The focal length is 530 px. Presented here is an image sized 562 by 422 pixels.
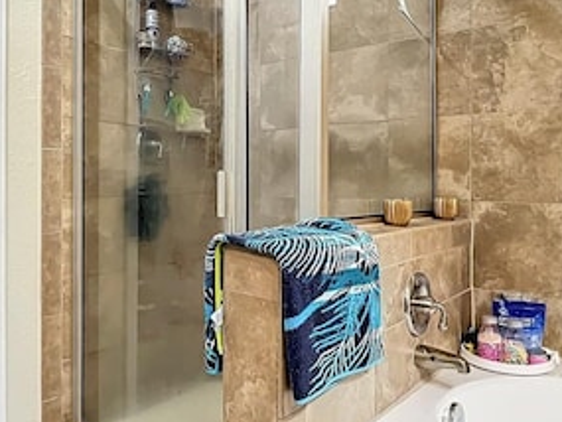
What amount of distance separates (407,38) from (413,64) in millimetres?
92

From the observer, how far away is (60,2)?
5.98 feet

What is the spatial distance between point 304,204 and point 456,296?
2.37ft

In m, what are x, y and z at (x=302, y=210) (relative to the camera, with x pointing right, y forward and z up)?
(0.05, 1.43, 0.01)

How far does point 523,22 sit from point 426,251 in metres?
0.87

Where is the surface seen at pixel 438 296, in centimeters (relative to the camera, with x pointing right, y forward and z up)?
(46, 166, -25)

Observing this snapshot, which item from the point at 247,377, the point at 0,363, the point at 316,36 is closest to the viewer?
the point at 247,377

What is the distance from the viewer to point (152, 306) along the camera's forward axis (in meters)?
1.90

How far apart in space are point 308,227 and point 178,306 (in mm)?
844

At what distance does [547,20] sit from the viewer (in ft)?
5.83

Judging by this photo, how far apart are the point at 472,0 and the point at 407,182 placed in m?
0.68

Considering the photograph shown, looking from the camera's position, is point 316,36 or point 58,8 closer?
point 316,36

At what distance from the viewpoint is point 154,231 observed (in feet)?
6.14

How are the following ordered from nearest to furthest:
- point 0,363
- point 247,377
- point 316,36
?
1. point 247,377
2. point 316,36
3. point 0,363

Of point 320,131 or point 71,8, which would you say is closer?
point 320,131

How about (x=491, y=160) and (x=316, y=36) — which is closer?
(x=316, y=36)

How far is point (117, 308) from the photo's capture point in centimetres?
194

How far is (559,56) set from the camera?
177 cm

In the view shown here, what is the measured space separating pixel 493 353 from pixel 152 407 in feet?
3.71

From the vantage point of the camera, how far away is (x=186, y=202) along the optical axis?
1754 millimetres

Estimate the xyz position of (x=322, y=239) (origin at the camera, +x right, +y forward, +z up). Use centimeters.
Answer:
(7, 103, -5)

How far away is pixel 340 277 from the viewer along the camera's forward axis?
103 centimetres

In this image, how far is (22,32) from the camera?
172 centimetres
